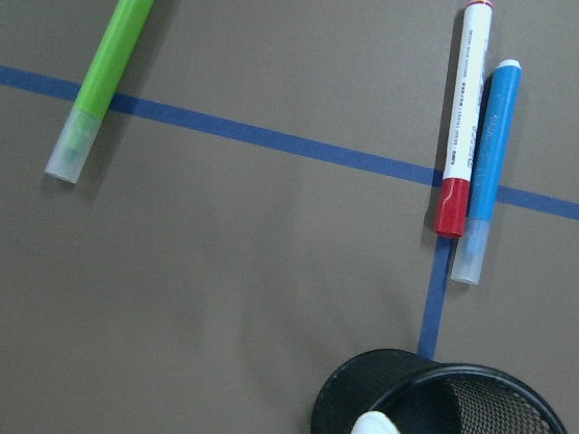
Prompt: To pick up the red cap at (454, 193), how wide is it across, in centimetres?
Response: 1.5 cm.

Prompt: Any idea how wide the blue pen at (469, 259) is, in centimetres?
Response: 1.4 cm.

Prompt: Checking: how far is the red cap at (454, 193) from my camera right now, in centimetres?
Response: 26.7 cm.

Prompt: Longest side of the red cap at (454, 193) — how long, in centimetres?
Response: 3.2 cm.

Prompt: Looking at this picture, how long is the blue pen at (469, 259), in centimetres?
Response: 13.3 cm.

